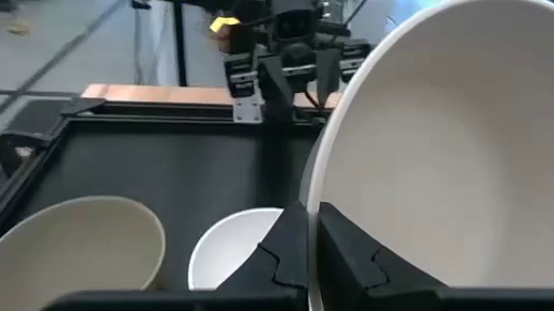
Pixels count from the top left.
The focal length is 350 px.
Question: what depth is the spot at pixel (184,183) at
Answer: About 516 mm.

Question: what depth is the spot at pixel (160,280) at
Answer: About 330 mm.

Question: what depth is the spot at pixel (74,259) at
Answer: About 360 mm.

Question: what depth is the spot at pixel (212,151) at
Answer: About 585 mm.

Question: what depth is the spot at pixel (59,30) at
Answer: About 3465 mm.

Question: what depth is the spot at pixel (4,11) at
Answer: About 3811 mm.

